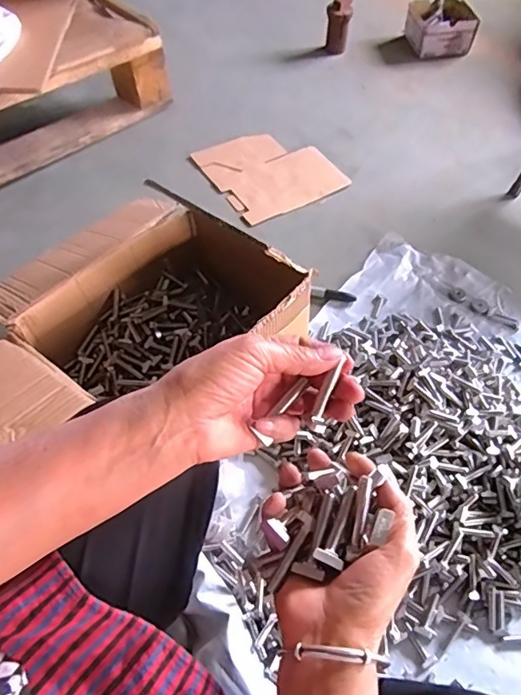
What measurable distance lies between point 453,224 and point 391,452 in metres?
0.591

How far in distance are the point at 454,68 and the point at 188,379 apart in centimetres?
152.0

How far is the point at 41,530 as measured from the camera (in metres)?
0.277

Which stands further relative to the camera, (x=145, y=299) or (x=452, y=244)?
(x=452, y=244)

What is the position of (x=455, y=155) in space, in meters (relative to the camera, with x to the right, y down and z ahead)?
(0.455, -0.444, 1.192)

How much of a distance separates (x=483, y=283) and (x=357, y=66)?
80.8 cm

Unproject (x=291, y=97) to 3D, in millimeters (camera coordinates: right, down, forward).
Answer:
(85, -648, 1384)

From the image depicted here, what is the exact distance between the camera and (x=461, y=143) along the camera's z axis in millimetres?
1222

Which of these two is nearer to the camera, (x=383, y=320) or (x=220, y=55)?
(x=383, y=320)

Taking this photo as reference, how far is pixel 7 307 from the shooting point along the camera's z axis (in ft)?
2.379

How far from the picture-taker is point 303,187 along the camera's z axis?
111.5cm

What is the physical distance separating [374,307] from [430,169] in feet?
1.453

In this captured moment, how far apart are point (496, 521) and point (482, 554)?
5.0 centimetres

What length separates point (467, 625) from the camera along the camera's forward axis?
0.601 meters

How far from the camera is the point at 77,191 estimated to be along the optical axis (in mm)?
1156

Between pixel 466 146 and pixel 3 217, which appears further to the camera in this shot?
pixel 466 146

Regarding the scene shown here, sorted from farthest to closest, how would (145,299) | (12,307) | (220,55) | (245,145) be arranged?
(220,55) > (245,145) > (145,299) > (12,307)

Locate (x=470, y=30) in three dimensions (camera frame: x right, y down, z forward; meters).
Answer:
(0.575, -0.857, 1.418)

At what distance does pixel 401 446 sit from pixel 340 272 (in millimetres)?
405

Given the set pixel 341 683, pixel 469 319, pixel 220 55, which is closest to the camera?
pixel 341 683

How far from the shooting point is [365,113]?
50.68 inches

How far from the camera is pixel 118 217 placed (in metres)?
0.857

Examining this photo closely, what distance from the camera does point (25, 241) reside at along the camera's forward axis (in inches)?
42.44
